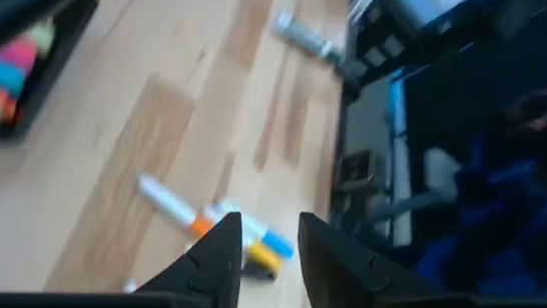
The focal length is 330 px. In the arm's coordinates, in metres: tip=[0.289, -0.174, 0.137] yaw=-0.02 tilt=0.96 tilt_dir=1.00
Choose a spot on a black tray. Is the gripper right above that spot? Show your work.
Black tray: pixel (71, 18)
Where the gripper would land: (128, 273)
Gap right in the image: about -0.072 m
Gap up in the image: about 0.145 m
Image right, in the arm's axes = (cos(yaw), sin(yaw)) = (cos(-0.02), sin(-0.02)) = (1.000, -0.020)
Image up, in the arm's axes = (-sin(yaw), cos(yaw)) = (0.020, 1.000)
Move = gap right * image right + gap up * image up = -0.072 * (1.000, -0.020) + 0.145 * (0.020, 1.000) = (-0.069, 0.146) m
New position = tip + move = (0.289, -0.174) + (-0.069, 0.146) = (0.220, -0.028) m
Length of the move = sqrt((-0.069)^2 + 0.146^2) = 0.161 m
Lined up (within 0.02 m)? 0.161 >= 0.02, so no
